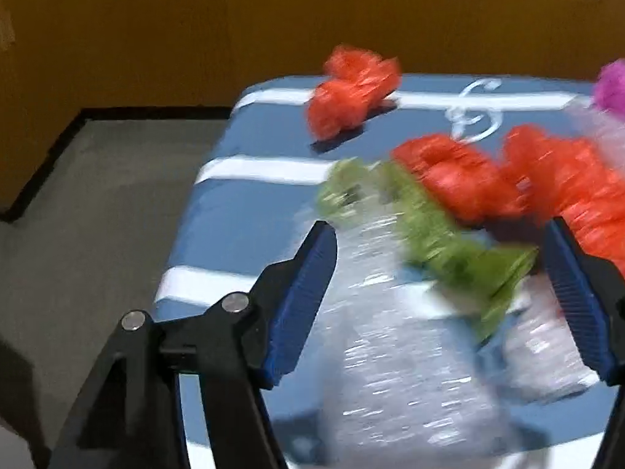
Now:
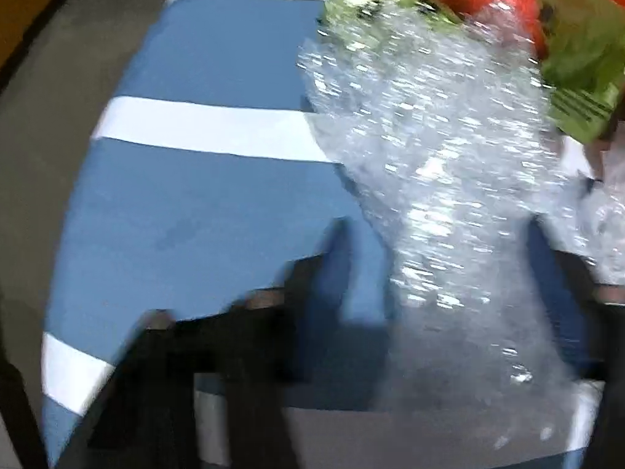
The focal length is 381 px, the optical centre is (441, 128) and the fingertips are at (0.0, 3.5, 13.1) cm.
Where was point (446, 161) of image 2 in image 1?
[406, 322]
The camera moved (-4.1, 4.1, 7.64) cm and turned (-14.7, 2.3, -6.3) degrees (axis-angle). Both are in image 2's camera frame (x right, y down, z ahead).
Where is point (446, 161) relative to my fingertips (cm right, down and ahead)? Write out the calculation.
In image 1: (406, 322)
Lens distortion: too large to triangulate
Depth: about 13.9 cm
Right of the camera = (x - centre x) * depth / focal length = (446 - 441) * 13.9 / 381 = 0.2 cm
Down from the camera = (y - centre y) * depth / focal length = (161 - 128) * 13.9 / 381 = 1.2 cm
From the fingertips = (right, down, depth) - fingertips = (0.2, 1.2, 13.9) - (0.0, 3.5, 13.1) = (0.2, -2.3, 0.8) cm
Is that point where the fingertips would close? no
